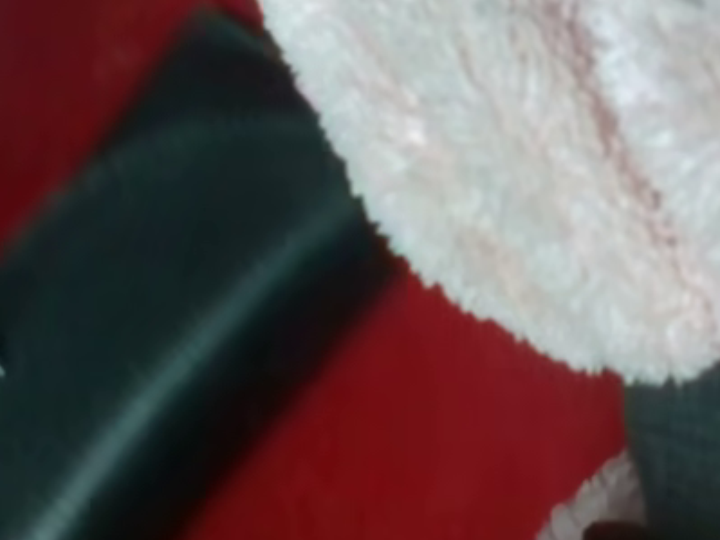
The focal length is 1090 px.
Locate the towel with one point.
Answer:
[673, 78]

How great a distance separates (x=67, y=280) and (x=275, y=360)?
0.04 m

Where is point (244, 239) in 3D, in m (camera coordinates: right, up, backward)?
(-0.022, 0.006, -0.211)

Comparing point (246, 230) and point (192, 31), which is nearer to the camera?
point (246, 230)

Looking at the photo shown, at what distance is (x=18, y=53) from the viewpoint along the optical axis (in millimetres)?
251

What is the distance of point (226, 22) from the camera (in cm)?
24.0

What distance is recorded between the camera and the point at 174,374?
0.692 ft

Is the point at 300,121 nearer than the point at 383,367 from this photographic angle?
Yes

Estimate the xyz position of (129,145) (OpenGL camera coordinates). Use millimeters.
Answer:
(-46, 25, -225)

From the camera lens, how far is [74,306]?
217 millimetres

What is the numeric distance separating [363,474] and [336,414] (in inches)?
0.57

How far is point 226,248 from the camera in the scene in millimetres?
211

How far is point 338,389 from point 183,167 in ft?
0.20

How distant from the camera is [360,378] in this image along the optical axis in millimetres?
244

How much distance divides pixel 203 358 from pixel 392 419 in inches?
2.03

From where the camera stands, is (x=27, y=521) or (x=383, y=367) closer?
(x=27, y=521)

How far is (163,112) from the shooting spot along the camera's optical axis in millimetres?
228

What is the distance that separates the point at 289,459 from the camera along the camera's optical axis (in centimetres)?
24.6
